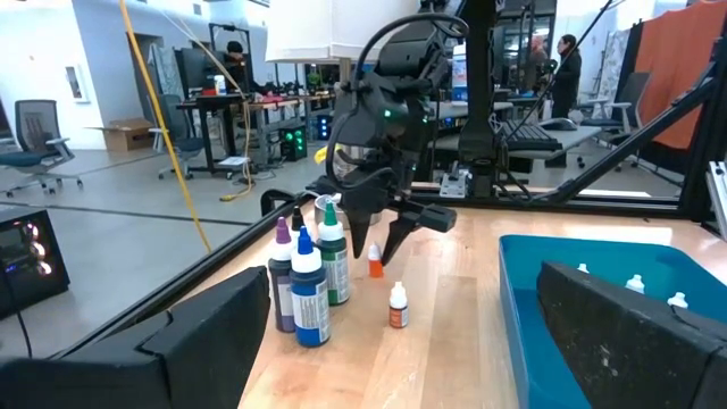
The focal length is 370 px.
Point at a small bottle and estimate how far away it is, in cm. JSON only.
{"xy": [398, 300], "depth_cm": 38.3}
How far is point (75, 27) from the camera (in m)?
4.59
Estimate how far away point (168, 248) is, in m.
2.40
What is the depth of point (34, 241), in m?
1.87
